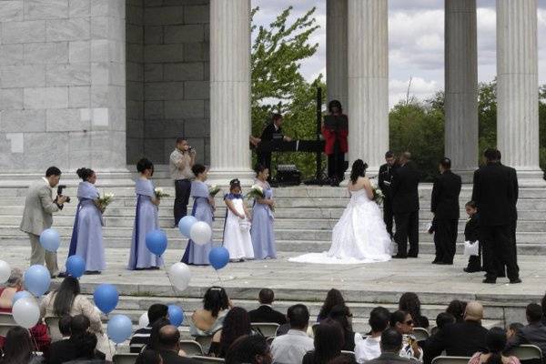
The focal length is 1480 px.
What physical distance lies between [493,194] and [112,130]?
1463 centimetres

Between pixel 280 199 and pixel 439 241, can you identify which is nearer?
pixel 439 241

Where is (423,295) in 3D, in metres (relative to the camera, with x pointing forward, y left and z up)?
(21.62, -2.20, -1.65)

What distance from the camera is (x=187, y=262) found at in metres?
28.3

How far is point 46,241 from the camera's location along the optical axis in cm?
2256

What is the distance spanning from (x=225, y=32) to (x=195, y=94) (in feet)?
22.3

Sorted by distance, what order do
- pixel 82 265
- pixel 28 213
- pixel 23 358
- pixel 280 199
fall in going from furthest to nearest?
pixel 280 199
pixel 28 213
pixel 82 265
pixel 23 358

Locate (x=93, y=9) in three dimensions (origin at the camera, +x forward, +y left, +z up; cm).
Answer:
(3612, 438, 420)

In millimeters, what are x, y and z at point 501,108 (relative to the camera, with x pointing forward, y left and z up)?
(32781, -5058, 1619)

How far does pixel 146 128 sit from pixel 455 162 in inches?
346

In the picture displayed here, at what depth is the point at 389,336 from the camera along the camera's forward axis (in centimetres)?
1281

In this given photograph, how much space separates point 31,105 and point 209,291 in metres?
20.6

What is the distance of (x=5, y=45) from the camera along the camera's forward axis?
37.0 m

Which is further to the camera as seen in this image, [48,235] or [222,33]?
[222,33]

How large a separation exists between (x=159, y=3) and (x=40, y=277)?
23.7 meters

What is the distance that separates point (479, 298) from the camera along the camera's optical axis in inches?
841

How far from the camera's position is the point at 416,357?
15023 mm

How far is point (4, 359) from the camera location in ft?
43.1

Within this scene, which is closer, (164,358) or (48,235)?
(164,358)

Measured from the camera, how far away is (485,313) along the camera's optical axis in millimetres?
21281

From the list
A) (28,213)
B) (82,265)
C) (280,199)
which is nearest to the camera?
(82,265)

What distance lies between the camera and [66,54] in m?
36.5

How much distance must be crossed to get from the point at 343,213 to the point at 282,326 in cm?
1462
